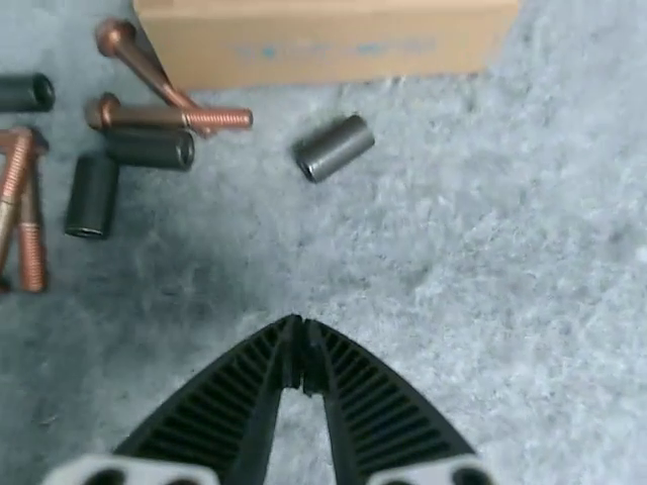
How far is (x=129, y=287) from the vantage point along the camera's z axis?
19.7 cm

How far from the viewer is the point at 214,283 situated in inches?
7.81

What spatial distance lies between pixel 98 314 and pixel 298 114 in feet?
0.416

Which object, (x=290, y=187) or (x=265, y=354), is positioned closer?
(x=265, y=354)

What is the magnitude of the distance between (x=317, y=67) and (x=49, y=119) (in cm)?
13.0

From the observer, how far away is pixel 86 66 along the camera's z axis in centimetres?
22.4

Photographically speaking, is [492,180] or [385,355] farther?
[492,180]

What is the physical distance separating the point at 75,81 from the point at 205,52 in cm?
7.9

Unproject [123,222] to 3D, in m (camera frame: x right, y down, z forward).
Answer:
(-0.095, -0.009, 0.205)

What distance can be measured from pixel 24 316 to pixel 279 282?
0.108 meters

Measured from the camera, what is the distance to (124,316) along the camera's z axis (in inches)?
7.63

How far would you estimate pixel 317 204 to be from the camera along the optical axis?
209 mm

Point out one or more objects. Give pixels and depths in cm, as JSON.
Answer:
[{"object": "bolt", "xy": [167, 115], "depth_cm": 20.4}, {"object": "box wall", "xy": [324, 41], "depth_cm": 19.2}, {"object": "lone sleeve", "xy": [334, 149], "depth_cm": 20.1}]

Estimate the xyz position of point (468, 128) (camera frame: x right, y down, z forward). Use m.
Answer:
(0.064, -0.055, 0.220)

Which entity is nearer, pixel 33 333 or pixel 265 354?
pixel 265 354

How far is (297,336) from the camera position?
0.123 m

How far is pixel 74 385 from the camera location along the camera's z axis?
18.6 centimetres

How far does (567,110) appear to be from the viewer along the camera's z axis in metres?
0.224
